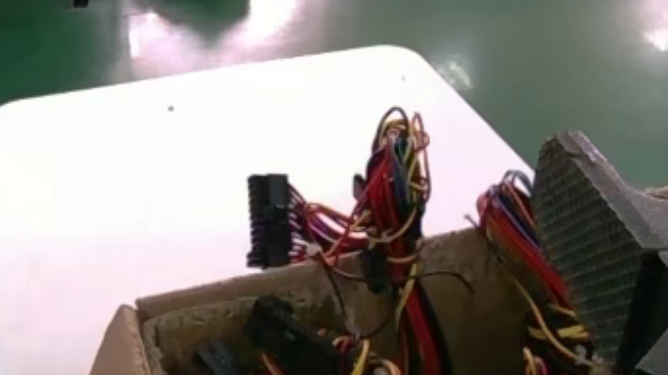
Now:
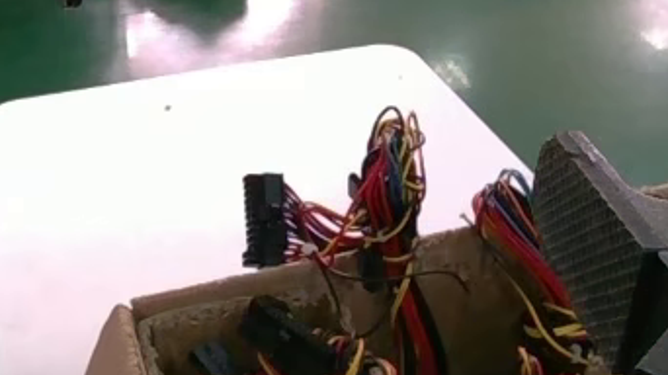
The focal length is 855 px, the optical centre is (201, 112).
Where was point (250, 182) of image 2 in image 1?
[255, 183]
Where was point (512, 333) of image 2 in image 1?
[517, 334]
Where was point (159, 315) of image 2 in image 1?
[163, 315]
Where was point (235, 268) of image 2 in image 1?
[239, 269]
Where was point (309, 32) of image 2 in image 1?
[311, 33]
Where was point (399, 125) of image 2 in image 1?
[404, 126]
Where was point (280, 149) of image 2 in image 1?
[283, 150]
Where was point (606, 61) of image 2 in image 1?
[609, 62]
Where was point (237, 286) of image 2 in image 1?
[241, 286]
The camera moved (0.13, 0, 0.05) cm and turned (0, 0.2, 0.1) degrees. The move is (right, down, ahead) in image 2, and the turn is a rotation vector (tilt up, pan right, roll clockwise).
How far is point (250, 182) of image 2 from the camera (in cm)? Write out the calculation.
Match in image 1: (255, 183)
Lens distortion: small
With the camera's turn undone = (255, 183) rotated by (0, -0.2, -0.1) degrees = (252, 183)
Parallax in x = 252 − 250 = 2 px, too small to triangulate
Estimated depth ≈ 45.1 cm
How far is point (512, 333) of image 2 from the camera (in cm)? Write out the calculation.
Match in image 1: (517, 334)
Lens distortion: small
With the camera's turn undone = (517, 334) rotated by (0, -0.2, -0.1) degrees = (514, 333)
Parallax in x = 514 − 512 = 2 px, too small to triangulate
Estimated depth ≈ 44.2 cm
